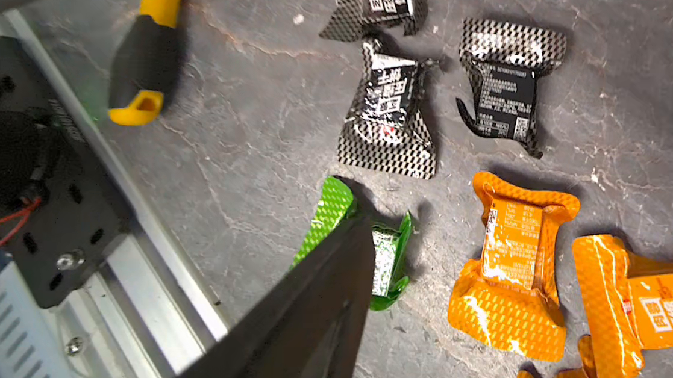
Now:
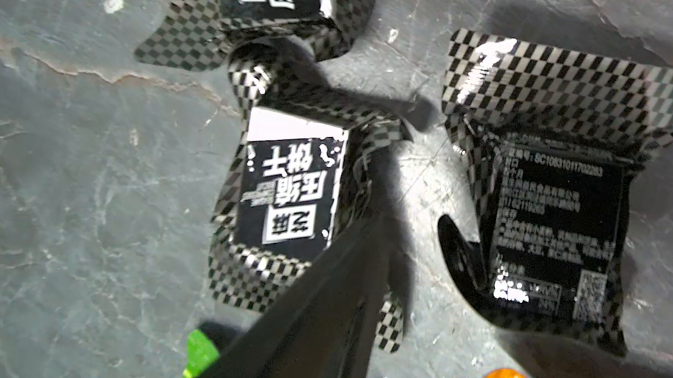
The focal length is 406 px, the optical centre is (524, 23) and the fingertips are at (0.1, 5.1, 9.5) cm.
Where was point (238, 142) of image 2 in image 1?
[360, 79]
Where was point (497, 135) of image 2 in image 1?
[482, 63]
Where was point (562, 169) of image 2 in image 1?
[509, 73]
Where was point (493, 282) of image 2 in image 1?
[478, 123]
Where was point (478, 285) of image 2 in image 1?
[472, 124]
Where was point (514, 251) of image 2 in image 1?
[488, 109]
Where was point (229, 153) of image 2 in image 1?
[353, 87]
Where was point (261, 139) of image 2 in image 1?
[376, 68]
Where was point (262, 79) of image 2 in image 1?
[377, 45]
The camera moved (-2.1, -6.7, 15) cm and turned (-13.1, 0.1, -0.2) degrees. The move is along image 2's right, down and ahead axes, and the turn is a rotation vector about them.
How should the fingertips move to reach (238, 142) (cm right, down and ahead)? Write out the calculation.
In image 1: (360, 79)
Lens distortion: small
With the camera's turn undone = (360, 79) rotated by (13.1, -0.1, 0.2) degrees = (360, -15)
Disparity in y = -15 − 142 = -157 px
Pixels from centre = -15 − 23 = -38 px
Depth = (focal length × move down − pixels from centre × move ahead) / disparity = (406 × (-6.7) − (-38) × 15) / (-157) = (-2720.2 − (-570)) / (-157) = -2150.2 / (-157) = 13.7 cm
Right of the camera ≈ -9.7 cm
Down from the camera ≈ 3.8 cm
Offset = (right, down, depth) − fingertips = (-9.7, 3.8, 13.7) − (0.1, 5.1, 9.5) = (-9.8, -1.3, 4.2) cm
Would closing now pinch that exact spot? no
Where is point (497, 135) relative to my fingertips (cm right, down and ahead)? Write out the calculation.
In image 1: (482, 63)
Lens distortion: small
With the camera's turn undone = (482, 63) rotated by (13.1, -0.1, 0.2) degrees = (481, -30)
Disparity in y = -30 − 135 = -165 px
Pixels from centre = -30 − 23 = -53 px
Depth = (focal length × move down − pixels from centre × move ahead) / disparity = (406 × (-6.7) − (-53) × 15) / (-165) = (-2720.2 − (-795)) / (-165) = -1925.2 / (-165) = 11.7 cm
Right of the camera ≈ -0.8 cm
Down from the camera ≈ 3.0 cm
Offset = (right, down, depth) − fingertips = (-0.8, 3.0, 11.7) − (0.1, 5.1, 9.5) = (-0.9, -2.1, 2.2) cm
Would closing now pinch that exact spot? no
